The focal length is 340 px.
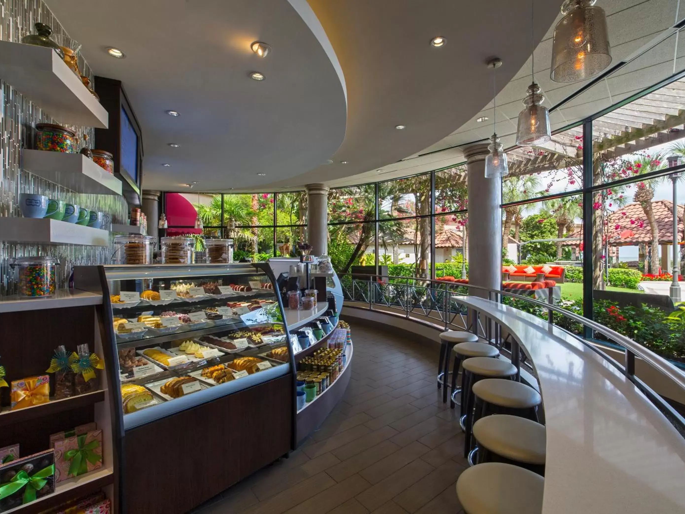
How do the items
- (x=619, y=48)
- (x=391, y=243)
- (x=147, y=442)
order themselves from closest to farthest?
(x=147, y=442), (x=619, y=48), (x=391, y=243)

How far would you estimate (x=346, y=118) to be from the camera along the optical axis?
142 inches

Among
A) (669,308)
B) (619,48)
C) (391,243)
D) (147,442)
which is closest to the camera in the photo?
(147,442)

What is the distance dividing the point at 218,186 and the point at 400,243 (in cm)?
458

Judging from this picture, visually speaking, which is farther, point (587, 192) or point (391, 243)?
point (391, 243)

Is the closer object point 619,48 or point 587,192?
point 619,48

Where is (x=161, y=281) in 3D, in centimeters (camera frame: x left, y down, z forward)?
(119, 16, 222)

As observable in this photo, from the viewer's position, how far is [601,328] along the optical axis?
5.96 ft

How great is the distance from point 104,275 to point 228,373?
0.97 meters

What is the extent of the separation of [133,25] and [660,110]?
17.4ft

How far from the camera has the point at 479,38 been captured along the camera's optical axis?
2.56m

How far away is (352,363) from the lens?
15.7 ft

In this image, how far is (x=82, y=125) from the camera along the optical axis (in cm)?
216

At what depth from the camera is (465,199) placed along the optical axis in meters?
6.91

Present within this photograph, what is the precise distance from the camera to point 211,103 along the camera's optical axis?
3263 mm

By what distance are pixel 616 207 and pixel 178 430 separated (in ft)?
17.7

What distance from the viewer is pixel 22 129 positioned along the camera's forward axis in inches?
69.4

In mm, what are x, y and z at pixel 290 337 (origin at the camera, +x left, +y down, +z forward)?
(408, 631, 2631)

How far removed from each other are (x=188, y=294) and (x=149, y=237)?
0.43m

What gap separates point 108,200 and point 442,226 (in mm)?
6111

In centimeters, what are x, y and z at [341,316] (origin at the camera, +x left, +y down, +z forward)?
(3, 142, 805)

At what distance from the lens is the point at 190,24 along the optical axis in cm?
210

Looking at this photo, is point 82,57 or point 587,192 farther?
point 587,192
